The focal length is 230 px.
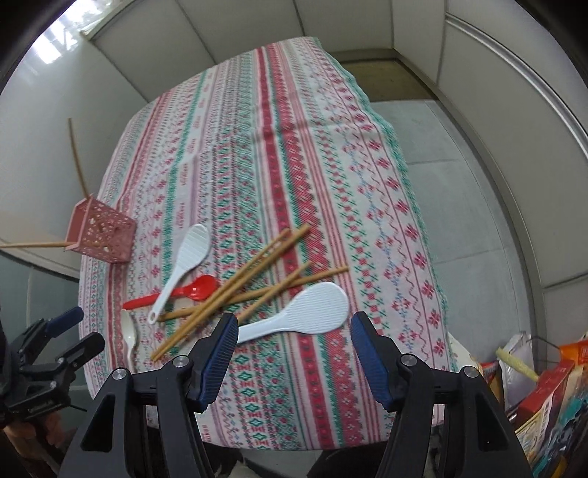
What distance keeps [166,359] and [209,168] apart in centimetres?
26.3

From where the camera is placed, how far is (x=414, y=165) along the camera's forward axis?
1.833 feet

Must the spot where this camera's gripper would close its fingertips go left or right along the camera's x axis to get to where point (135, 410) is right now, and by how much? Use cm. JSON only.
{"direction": "left", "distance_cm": 5.8}

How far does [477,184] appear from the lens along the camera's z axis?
0.494 m

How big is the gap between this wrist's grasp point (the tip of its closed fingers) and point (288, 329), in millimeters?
82

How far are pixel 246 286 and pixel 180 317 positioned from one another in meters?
0.097

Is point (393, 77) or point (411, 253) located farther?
point (393, 77)

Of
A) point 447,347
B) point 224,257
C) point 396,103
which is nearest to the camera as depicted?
point 447,347

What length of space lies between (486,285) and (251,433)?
605 millimetres

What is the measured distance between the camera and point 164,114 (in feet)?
1.320

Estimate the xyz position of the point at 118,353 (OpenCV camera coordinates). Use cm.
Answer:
(-27.3, 14.7, 24.7)

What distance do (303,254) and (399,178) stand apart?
0.454 ft

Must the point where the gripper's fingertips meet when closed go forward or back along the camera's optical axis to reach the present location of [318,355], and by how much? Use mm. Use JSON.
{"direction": "forward", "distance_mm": 67}

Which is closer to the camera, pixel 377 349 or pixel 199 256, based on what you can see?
pixel 377 349

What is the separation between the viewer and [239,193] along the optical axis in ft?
0.860

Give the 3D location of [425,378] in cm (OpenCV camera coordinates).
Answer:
(4.6, 4.2, 6.2)

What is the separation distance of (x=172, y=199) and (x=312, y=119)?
0.754 ft

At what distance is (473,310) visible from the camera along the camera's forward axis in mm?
425

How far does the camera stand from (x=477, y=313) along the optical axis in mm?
419

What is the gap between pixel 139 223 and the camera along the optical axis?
300 mm

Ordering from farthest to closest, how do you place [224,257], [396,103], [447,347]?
[396,103], [224,257], [447,347]

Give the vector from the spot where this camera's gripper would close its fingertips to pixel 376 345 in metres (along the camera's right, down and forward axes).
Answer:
(0.033, 0.000, -0.044)

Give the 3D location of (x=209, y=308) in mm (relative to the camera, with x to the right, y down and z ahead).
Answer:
(-89, 52, 220)

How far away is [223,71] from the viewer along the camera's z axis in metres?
0.395

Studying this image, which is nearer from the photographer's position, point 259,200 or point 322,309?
point 322,309

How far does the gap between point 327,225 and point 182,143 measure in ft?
1.035

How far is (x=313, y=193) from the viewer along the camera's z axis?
9.36 inches
